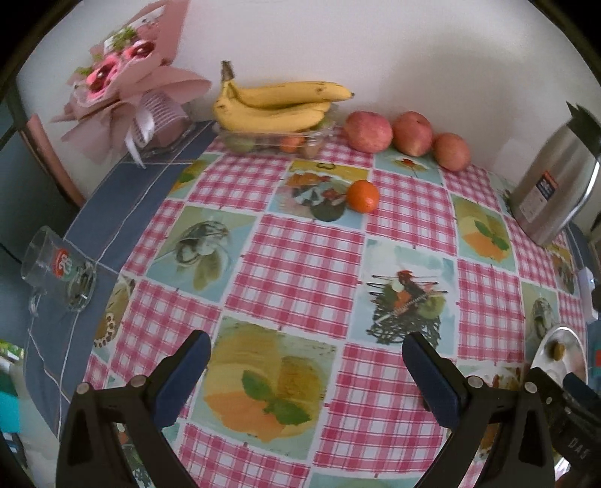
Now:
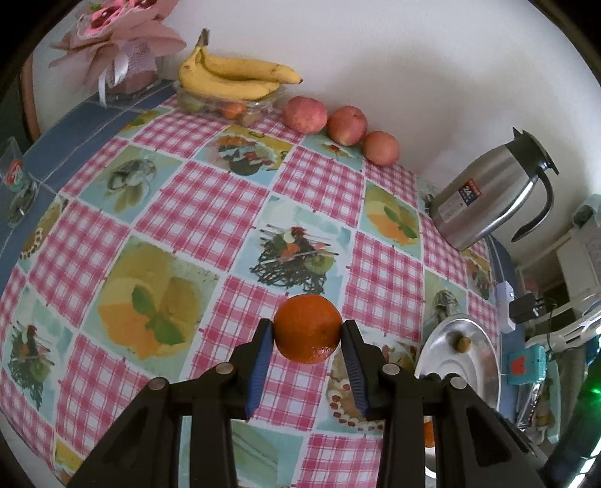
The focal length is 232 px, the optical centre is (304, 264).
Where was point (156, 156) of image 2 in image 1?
[223, 215]
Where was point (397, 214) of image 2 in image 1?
[487, 226]
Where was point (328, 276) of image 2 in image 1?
[442, 319]
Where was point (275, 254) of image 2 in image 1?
[388, 308]
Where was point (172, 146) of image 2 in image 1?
[237, 200]
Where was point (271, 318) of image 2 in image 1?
[395, 378]
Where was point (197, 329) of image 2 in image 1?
[322, 404]
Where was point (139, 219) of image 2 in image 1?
[228, 296]
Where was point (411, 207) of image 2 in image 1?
[496, 211]
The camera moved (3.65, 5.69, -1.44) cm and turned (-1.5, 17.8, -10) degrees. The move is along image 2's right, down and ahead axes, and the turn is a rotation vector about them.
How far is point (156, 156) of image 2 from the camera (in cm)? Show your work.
In image 1: (223, 215)
Lens distortion: too large to triangulate
Depth ≈ 24.7 cm
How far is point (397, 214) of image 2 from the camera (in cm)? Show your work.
In image 1: (487, 226)
Lens distortion: too large to triangulate
Depth ≈ 35.0 cm
